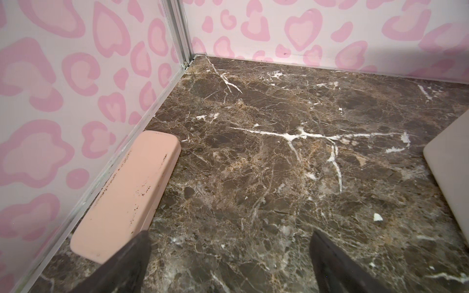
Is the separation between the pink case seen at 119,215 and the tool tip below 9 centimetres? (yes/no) No
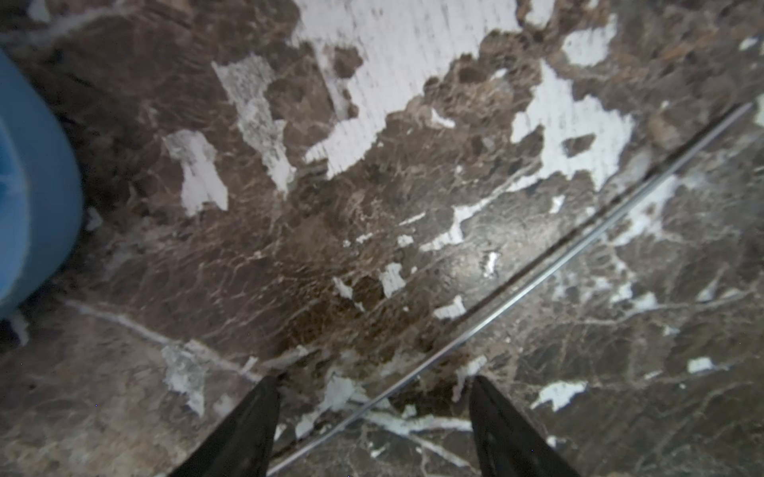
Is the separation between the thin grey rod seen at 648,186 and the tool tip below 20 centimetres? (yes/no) Yes
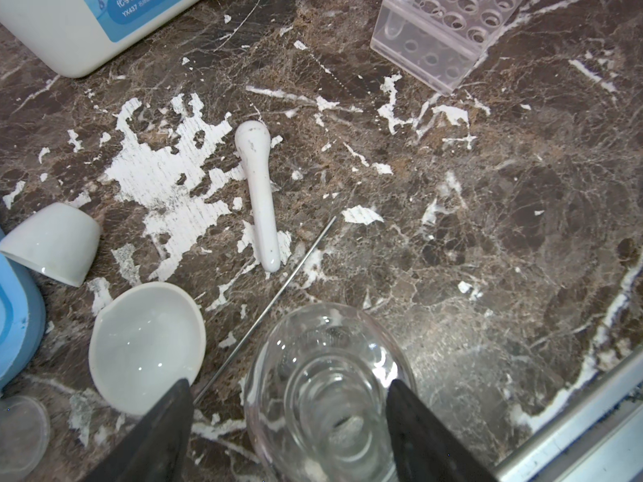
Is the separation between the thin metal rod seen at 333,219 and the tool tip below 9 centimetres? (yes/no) No
